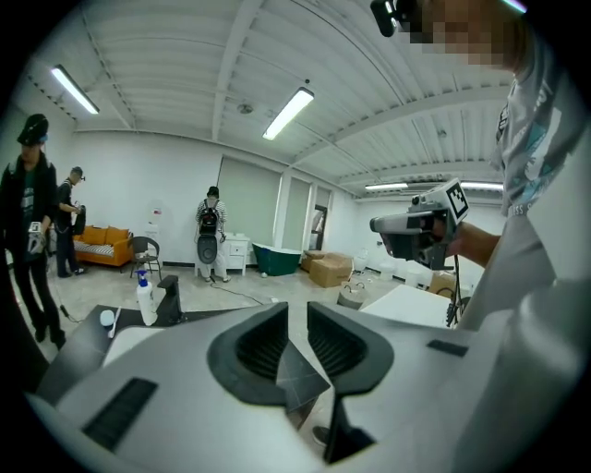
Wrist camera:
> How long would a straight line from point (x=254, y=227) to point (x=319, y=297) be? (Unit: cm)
around 213.7 cm
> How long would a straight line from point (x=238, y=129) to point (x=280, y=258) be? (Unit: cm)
around 267.5 cm
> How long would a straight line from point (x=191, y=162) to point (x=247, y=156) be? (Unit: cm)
around 122.6 cm
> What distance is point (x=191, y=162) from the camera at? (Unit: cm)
around 223.4 cm
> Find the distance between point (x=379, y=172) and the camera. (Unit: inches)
around 117.2 in
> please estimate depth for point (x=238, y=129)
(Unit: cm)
around 214.0 cm
